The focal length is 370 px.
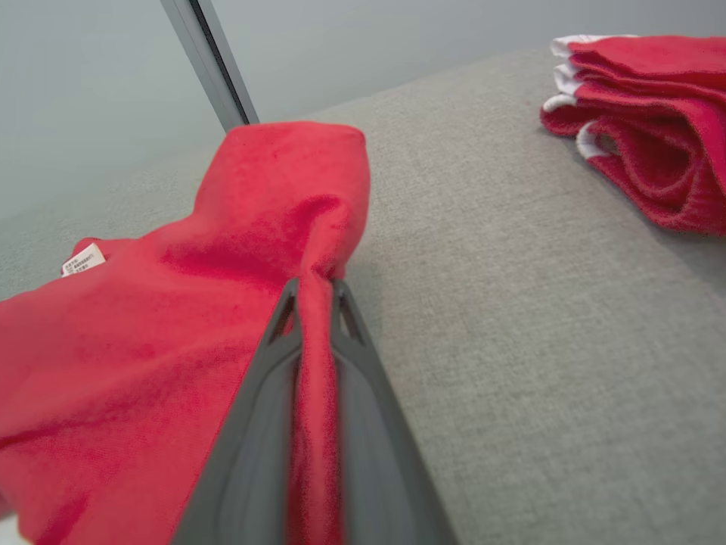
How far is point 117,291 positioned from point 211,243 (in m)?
0.041

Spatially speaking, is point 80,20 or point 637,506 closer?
point 637,506

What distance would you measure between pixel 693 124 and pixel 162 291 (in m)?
0.199

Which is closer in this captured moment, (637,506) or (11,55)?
(637,506)

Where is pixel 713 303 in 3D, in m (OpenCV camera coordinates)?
(0.129, 0.012, 0.145)

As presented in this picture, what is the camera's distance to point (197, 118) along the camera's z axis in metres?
0.608

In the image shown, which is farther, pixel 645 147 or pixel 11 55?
pixel 11 55

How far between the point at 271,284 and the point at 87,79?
0.660 meters

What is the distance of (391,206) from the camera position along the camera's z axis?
0.215 m

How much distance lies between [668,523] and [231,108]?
691 mm

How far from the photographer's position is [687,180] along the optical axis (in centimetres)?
15.4

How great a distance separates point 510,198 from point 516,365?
0.096 m

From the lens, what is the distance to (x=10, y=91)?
0.516m

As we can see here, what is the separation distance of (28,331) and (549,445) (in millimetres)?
196

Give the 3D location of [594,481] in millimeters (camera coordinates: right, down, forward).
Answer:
(69, 63, 116)

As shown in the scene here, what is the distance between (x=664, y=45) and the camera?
19.9 cm

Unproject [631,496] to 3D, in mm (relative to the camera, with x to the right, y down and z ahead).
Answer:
(78, 65, 113)

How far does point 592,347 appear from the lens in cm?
14.3

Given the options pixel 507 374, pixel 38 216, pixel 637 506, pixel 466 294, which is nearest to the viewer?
pixel 637 506

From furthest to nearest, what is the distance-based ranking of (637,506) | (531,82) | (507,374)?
(531,82)
(507,374)
(637,506)

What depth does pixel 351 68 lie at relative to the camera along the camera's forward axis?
1.967 ft

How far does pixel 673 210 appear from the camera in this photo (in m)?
0.165

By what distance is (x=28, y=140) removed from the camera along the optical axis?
0.572m
